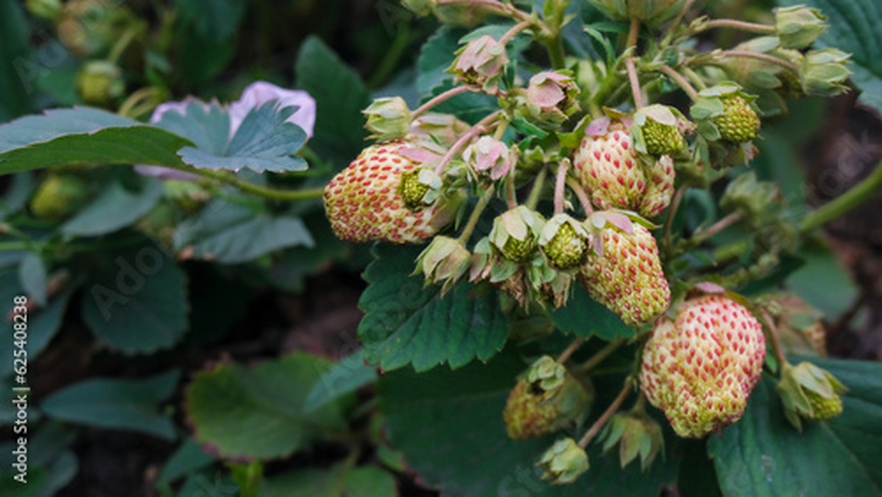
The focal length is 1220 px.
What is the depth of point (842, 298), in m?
0.417
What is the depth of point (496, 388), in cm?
32.2
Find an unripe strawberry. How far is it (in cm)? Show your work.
Position in the image: (702, 365)
Edge pixels: (674, 430), (731, 300)
Size in pixels = sqrt((731 - 674)^2 + (430 - 300)^2) = 142 px
Actual size: about 3.1 cm
Depth = focal length * actual size / size in pixels = 1220 * 3.1 / 142 = 26.6 cm
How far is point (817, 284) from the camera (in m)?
0.419
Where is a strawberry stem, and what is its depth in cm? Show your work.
Position in the image: (605, 415)
Edge pixels: (581, 446), (630, 379)
Size in pixels = sqrt((630 - 581)^2 + (446 - 379)^2) = 83 px
Actual size: about 1.9 cm
Depth = focal length * actual size / size in pixels = 1220 * 1.9 / 83 = 27.9 cm
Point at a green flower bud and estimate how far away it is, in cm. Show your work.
Position in the image: (810, 393)
Edge pixels: (782, 378), (840, 411)
Size in pixels = sqrt((840 - 782)^2 + (411 - 378)^2) = 67 px
Actual size: about 1.5 cm
Depth = focal length * actual size / size in pixels = 1220 * 1.5 / 67 = 27.3 cm
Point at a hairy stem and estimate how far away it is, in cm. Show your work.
Position in the image: (739, 27)
Edge pixels: (706, 23), (777, 30)
Size in pixels = sqrt((777 - 706)^2 + (30 - 23)^2) = 71 px
Actual size: about 1.6 cm
Depth = focal length * actual size / size in pixels = 1220 * 1.6 / 71 = 27.5 cm
